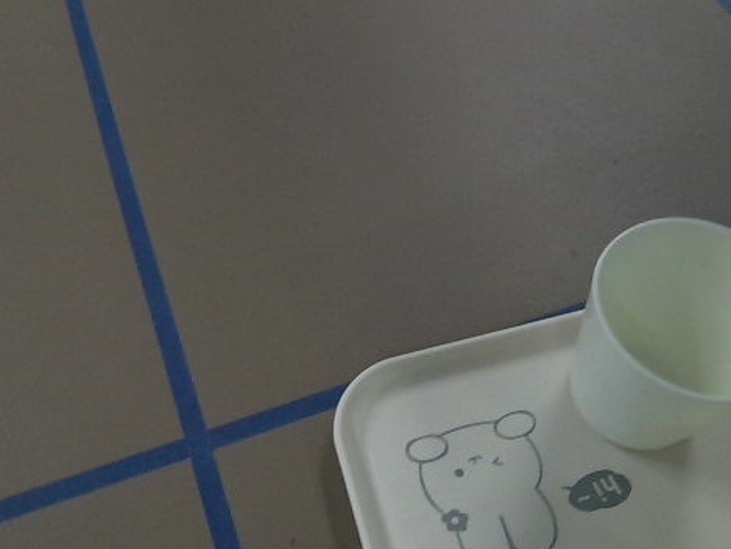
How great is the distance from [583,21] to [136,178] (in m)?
0.295

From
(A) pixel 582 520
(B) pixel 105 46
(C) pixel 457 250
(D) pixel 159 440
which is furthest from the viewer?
(B) pixel 105 46

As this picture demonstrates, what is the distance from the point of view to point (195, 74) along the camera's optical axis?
445 mm

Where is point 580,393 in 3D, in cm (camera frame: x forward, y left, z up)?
(30.4, -9.2, -5.1)

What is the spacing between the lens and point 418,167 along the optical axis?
40.3 centimetres

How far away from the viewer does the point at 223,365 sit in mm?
338

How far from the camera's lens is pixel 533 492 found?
30.0 cm

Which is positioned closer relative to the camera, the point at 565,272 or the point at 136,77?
the point at 565,272

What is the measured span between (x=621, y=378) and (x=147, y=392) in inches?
8.09

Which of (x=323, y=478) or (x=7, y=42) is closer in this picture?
(x=323, y=478)

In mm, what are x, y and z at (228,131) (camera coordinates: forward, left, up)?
(419, 77, 80)

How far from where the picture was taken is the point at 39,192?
0.396 meters

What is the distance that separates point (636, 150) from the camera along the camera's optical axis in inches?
16.08

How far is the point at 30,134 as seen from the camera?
418 mm

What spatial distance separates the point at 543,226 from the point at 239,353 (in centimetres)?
16.9

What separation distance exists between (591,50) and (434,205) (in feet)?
0.525

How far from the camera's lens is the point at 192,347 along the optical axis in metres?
0.343

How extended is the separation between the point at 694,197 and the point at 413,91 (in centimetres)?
17.0

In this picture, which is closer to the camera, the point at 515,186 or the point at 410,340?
the point at 410,340

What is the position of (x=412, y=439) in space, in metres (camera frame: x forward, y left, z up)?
(0.314, -0.020, -0.072)

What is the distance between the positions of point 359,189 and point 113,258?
0.131 m

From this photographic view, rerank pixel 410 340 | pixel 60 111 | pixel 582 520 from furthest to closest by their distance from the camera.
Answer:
pixel 60 111 → pixel 410 340 → pixel 582 520

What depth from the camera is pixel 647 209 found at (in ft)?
1.264
